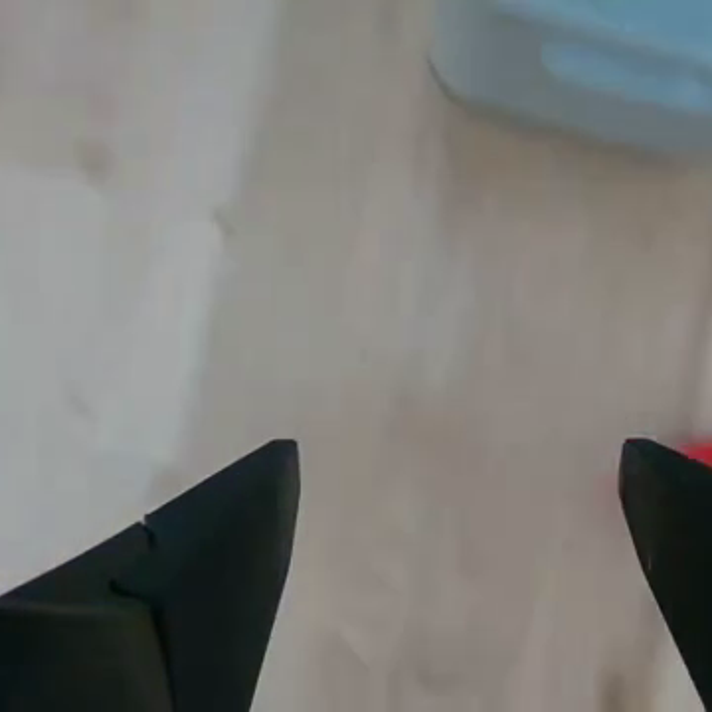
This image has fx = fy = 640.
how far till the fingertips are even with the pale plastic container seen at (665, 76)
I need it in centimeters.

10.2 centimeters

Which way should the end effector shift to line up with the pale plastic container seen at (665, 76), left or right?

right

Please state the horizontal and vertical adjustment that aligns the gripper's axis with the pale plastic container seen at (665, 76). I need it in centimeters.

right: 6.3 centimeters, then up: 7.0 centimeters

